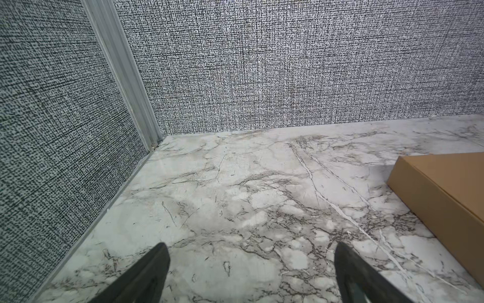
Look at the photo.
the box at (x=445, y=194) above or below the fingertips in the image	above
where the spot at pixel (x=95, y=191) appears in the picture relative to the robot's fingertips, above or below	above
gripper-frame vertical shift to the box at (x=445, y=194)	3.6 centimeters down
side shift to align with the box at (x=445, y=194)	22.4 centimeters to the right
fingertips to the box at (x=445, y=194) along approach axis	9.0 centimeters
